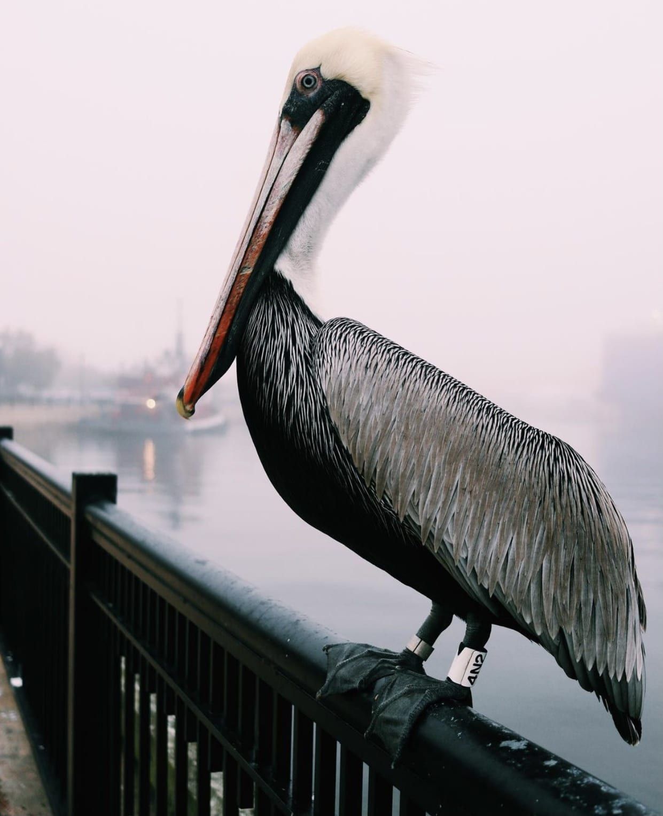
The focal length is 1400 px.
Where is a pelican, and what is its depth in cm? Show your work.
Location: (407, 430)
Endpoints: (289, 72), (632, 743)
Span in the image = √((632 − 289)² + (743 − 72)²) = 754 px
True span ≈ 70.0 cm
Distance from the camera = focal length × true span / span in the image = 1400 × 70.0 / 754 = 130.0 cm
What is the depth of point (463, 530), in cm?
127.6
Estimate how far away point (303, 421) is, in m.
1.313
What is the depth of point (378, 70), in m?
1.381
